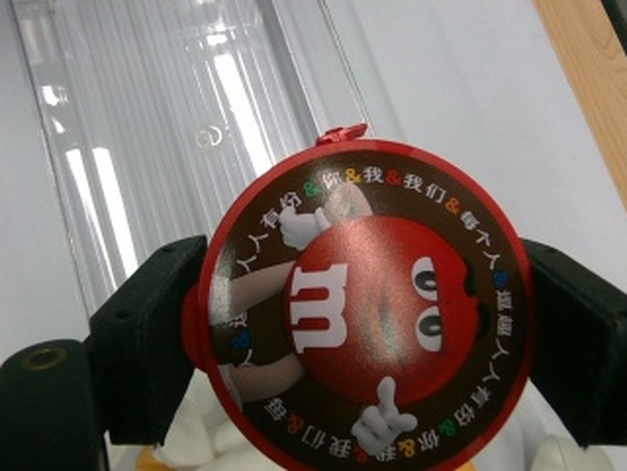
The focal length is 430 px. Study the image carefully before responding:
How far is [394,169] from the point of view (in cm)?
7.7

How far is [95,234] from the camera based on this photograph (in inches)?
10.20

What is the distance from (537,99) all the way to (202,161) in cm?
26.6

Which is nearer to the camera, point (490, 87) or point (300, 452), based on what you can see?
point (300, 452)

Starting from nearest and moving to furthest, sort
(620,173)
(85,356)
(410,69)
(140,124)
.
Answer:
(85,356) → (140,124) → (410,69) → (620,173)

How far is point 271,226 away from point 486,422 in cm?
5.3

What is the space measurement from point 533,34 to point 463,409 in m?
0.37

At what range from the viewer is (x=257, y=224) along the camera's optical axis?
76 mm

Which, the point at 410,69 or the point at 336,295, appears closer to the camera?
the point at 336,295

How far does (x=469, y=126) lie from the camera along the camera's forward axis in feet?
1.05

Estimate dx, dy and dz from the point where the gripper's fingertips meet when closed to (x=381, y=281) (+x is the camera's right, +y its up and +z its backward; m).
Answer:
(0.002, -0.002, 0.036)

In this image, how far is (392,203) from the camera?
7.8 centimetres

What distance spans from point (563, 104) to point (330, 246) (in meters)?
0.35

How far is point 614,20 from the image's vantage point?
4.095 ft

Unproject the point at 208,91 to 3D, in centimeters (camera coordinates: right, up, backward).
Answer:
(-7.1, 9.8, -29.1)

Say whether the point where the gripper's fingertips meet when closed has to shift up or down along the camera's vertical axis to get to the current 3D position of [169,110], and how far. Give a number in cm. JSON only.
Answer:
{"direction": "up", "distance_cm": 8.9}

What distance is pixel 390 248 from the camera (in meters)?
0.08

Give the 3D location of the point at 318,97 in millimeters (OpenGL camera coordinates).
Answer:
(4, 99, -303)

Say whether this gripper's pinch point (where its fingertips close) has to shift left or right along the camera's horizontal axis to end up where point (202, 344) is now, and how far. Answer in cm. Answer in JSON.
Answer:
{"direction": "left", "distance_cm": 2.9}

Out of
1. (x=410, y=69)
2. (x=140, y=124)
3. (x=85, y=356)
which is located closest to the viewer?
(x=85, y=356)

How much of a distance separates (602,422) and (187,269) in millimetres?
77

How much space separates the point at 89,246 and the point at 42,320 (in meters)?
0.05

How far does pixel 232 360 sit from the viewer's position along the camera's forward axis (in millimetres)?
75

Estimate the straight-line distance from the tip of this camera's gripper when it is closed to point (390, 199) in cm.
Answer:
3.7

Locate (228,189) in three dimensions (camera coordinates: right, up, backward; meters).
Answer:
(-0.055, 0.030, -0.279)

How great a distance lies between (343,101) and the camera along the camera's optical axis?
30.7cm
